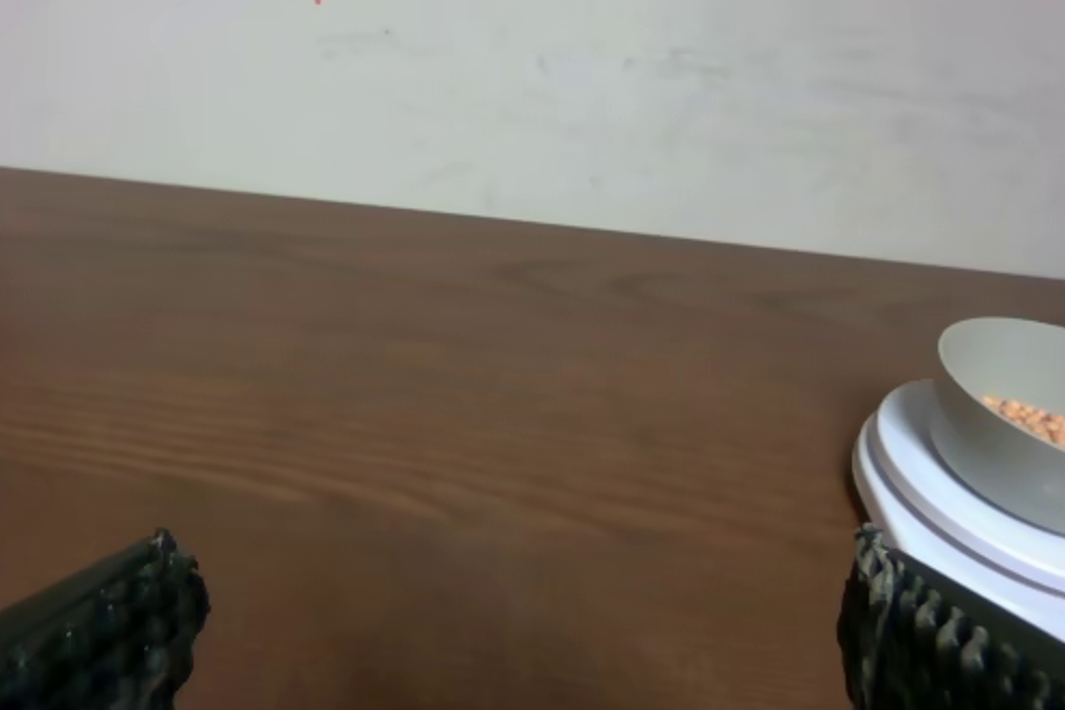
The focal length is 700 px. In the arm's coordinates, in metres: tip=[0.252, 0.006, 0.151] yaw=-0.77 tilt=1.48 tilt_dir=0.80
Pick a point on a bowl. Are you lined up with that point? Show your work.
Bowl: at (1023, 360)
Where the gripper would land if it went straight down: below the picture
Error right in the picture ~ 0.257 m
Error up in the picture ~ 0.229 m
Picture right, in the arm's axes = (cos(yaw), sin(yaw)) = (cos(-0.77), sin(-0.77)) = (0.718, -0.696)
Picture up, in the arm's axes = (-sin(yaw), cos(yaw)) = (0.696, 0.718)
Move = error right * picture right + error up * picture up = 0.257 * (0.718, -0.696) + 0.229 * (0.696, 0.718) = (0.344, -0.014) m
Goal = tip + move = (0.252, 0.006) + (0.344, -0.014) = (0.596, -0.008) m
Length of the move = sqrt(0.344**2 + (-0.014)**2) = 0.344 m
Lined up (within 0.02 m)? 0.344 >= 0.02, so no
